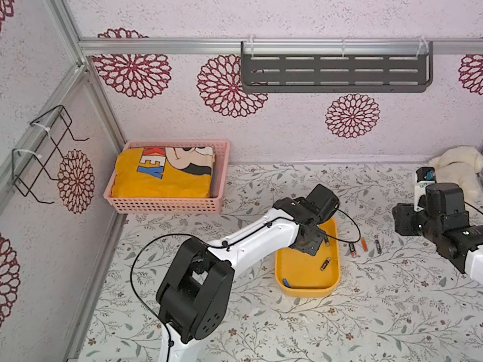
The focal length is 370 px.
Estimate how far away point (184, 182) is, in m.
1.100
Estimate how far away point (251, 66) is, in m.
0.949
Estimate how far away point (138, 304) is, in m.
0.929
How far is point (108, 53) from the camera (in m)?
0.980
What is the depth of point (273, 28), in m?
0.932
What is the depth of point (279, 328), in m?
0.891
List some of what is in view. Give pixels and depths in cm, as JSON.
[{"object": "yellow folded cartoon shirt", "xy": [186, 171], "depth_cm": 112.8}, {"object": "pink plastic basket", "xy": [148, 176], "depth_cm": 109.2}]
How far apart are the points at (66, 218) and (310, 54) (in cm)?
75.6
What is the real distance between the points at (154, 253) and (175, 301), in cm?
52.7
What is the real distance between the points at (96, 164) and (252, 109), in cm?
48.6
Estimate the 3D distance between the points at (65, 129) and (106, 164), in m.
0.248
